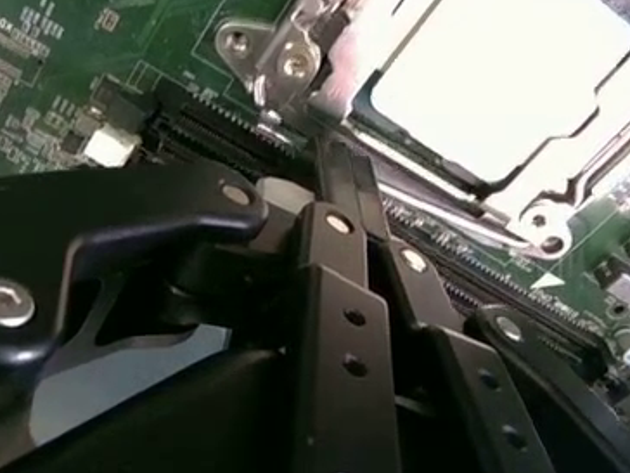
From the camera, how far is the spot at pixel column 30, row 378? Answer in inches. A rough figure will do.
Its depth is about 3 in.

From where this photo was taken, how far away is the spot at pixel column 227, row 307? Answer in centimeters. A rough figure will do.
Approximately 11 cm.

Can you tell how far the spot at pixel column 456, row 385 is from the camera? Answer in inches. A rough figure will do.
It's roughly 4 in from the lens.

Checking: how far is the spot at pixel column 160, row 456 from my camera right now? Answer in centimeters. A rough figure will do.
Maybe 7 cm.

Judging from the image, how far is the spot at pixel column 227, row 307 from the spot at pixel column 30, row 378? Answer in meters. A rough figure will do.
It's about 0.04 m.

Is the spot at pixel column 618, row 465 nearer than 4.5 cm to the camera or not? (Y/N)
N

